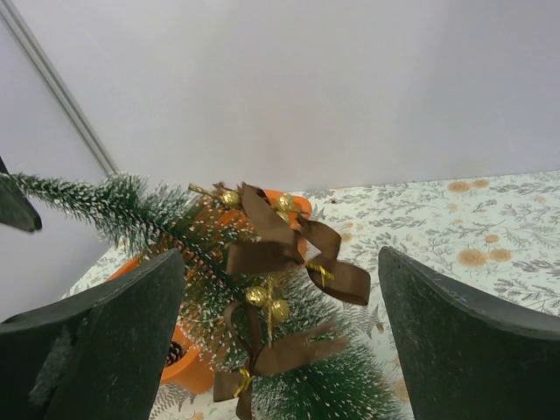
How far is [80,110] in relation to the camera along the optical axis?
0.92 metres

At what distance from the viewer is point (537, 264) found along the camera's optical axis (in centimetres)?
49.1

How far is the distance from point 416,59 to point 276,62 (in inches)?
10.36

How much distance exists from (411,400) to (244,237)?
0.14 metres

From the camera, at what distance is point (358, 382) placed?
0.29 meters

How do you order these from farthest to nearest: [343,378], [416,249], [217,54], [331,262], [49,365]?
[217,54] > [416,249] > [343,378] > [331,262] > [49,365]

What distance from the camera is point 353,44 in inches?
24.14

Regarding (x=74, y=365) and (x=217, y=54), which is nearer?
(x=74, y=365)

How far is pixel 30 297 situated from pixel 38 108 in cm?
46.5

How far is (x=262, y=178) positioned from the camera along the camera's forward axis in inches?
34.46

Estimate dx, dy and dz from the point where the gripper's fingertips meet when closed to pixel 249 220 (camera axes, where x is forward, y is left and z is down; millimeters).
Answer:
(70, 20, -15)

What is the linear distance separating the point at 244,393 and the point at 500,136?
65.4 cm

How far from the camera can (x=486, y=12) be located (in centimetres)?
52.6

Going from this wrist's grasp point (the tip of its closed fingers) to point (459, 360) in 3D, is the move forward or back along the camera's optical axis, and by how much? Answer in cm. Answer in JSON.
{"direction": "back", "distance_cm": 6.8}

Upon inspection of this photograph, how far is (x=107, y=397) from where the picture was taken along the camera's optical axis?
8.5 centimetres

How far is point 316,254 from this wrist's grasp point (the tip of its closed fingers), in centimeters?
8.3

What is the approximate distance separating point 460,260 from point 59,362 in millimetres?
576

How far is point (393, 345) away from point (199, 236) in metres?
0.36

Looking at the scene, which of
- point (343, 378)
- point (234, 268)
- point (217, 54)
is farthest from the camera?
point (217, 54)

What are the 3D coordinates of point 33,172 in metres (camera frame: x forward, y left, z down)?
(0.832, 0.614, -0.101)

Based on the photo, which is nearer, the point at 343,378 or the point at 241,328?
the point at 241,328

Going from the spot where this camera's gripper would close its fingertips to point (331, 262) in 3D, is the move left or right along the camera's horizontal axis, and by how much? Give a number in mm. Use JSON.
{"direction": "right", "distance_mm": 32}

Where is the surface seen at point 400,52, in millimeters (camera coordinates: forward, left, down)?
(597, -205, -283)

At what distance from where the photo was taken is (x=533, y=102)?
0.58m

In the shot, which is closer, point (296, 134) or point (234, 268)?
point (234, 268)

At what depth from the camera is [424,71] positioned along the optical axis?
604 millimetres

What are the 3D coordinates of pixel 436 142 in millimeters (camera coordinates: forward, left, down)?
(677, -303, -142)
